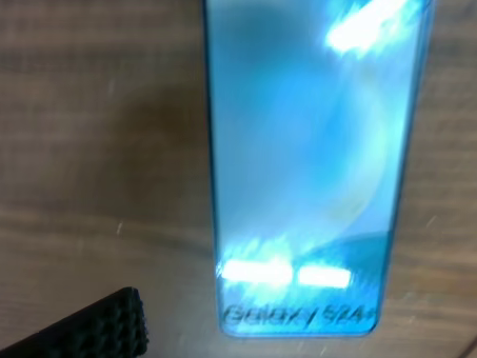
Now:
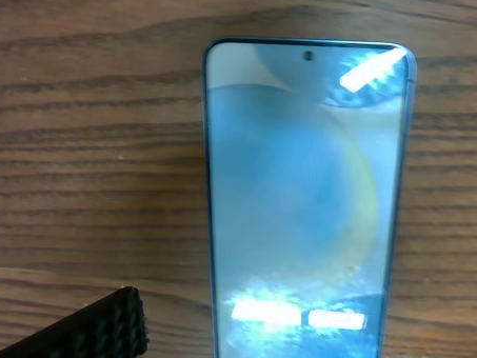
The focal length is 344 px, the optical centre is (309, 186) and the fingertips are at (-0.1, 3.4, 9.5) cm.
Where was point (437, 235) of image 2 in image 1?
[445, 173]
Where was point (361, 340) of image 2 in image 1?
[364, 282]
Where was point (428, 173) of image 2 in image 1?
[439, 109]
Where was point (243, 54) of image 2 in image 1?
out of view
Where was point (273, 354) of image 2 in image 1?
[275, 294]
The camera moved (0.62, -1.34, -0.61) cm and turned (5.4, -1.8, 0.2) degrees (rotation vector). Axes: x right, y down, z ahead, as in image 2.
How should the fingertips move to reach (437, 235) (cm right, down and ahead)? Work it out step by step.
In image 1: (445, 173)
Lens distortion: small
With the camera's turn undone = (445, 173) rotated by (-5.4, 1.8, -0.2) degrees = (458, 205)
Shift in y = 205 - 235 = -30 px
Pixels from centre = 205 - 186 = 19 px
Depth = (focal length × move down - pixels from centre × move ahead) / shift = (344 × (-1.34) - 19 × (-0.61)) / (-30) = (-460.96 - (-11.59)) / (-30) = -449.37 / (-30) = 15.0 cm
Right of the camera = (x - centre x) × depth / focal length = (437 - 309) × 15.0 / 344 = 5.6 cm
Down from the camera = (y - centre y) × depth / focal length = (235 - 186) × 15.0 / 344 = 2.1 cm
Offset = (right, down, depth) - fingertips = (5.6, 2.1, 15.0) - (-0.1, 3.4, 9.5) = (5.7, -1.3, 5.5) cm
Between the fingers? no
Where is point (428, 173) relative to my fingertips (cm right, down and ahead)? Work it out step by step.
In image 1: (439, 109)
Lens distortion: small
With the camera's turn undone = (439, 109) rotated by (-5.4, 1.8, -0.2) degrees = (449, 141)
Shift in y = 141 - 173 = -32 px
Pixels from centre = 141 - 186 = -45 px
Depth = (focal length × move down - pixels from centre × move ahead) / shift = (344 × (-1.34) - (-45) × (-0.61)) / (-32) = (-460.96 - 27.45) / (-32) = -488.41 / (-32) = 15.3 cm
Right of the camera = (x - centre x) × depth / focal length = (428 - 309) × 15.3 / 344 = 5.3 cm
Down from the camera = (y - centre y) × depth / focal length = (173 - 186) × 15.3 / 344 = -0.6 cm
Offset = (right, down, depth) - fingertips = (5.3, -0.6, 15.3) - (-0.1, 3.4, 9.5) = (5.4, -4.0, 5.8) cm
Between the fingers? no
